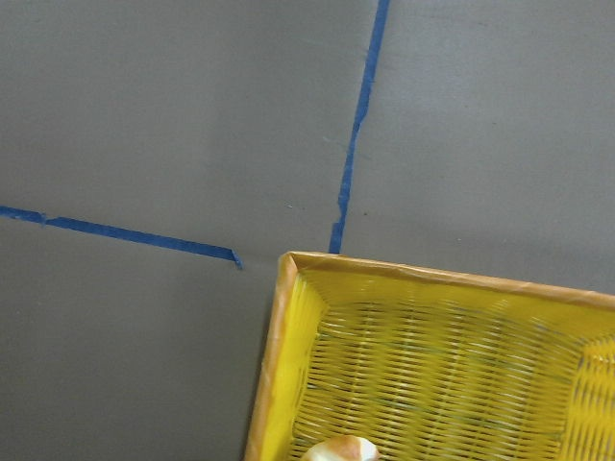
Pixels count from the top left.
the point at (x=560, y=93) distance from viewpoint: 39.1 centimeters
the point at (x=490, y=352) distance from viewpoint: 36.7 centimeters
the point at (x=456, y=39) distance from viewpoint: 40.2 centimeters
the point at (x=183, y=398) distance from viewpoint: 39.1 centimeters
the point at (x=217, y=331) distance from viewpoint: 39.3 centimeters
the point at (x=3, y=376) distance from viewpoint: 40.3 centimeters
